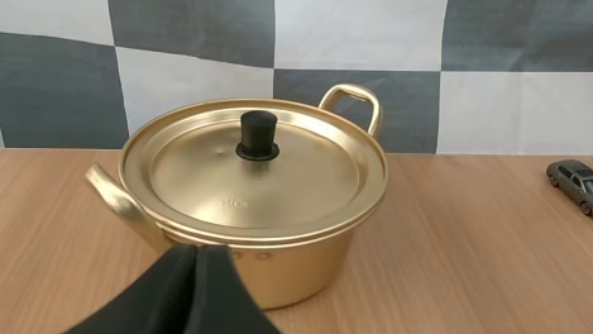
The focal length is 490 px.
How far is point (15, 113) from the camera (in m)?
0.517
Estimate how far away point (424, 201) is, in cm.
39.9
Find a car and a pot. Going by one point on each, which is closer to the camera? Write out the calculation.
Car: at (586, 189), depth ≈ 38.4 cm
Pot: at (258, 215), depth ≈ 26.4 cm
Comparison: 26.4 < 38.4
Answer: pot
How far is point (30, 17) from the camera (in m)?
0.468
